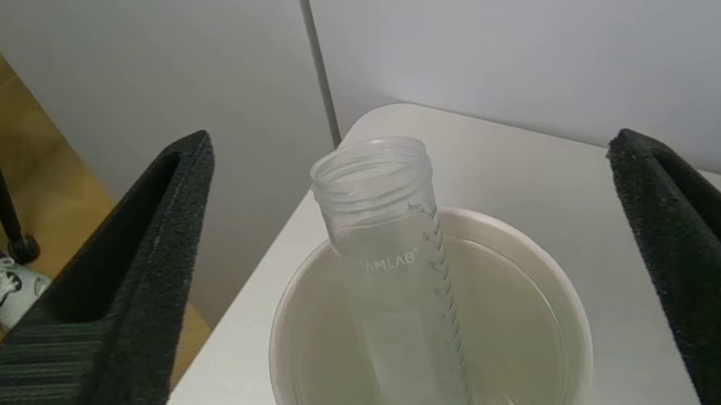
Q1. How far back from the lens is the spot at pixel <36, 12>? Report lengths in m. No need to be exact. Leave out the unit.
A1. 0.51

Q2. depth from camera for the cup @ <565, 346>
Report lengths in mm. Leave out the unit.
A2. 145

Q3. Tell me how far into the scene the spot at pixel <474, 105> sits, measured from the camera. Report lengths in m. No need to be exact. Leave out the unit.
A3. 0.33

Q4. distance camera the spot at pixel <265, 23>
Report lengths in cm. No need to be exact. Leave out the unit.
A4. 37

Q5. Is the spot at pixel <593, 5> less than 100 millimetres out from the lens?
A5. no

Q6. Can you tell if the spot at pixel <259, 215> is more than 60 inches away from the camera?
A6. no

